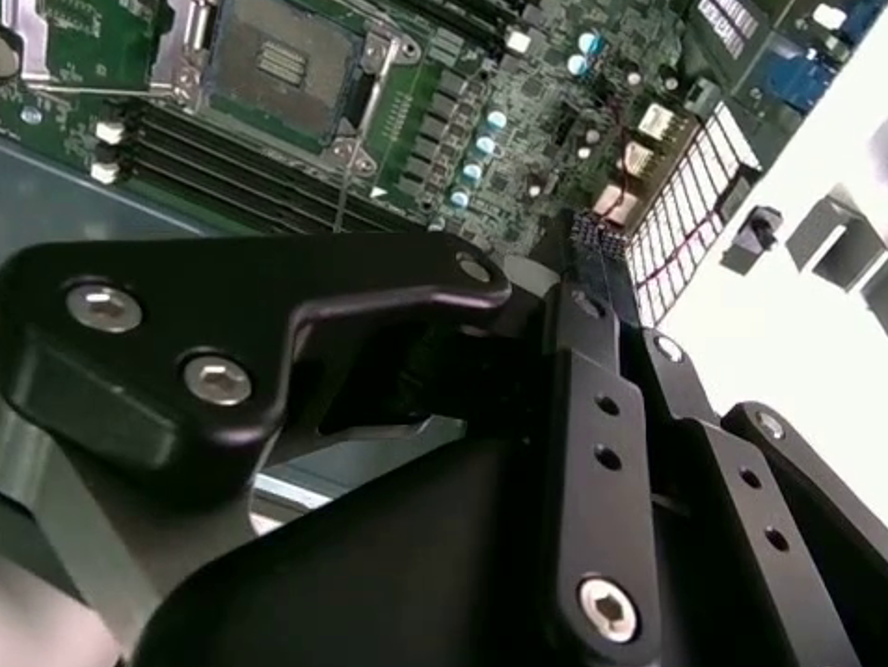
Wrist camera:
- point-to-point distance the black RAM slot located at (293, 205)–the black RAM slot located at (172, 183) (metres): 0.06
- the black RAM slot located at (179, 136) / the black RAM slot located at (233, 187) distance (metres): 0.03
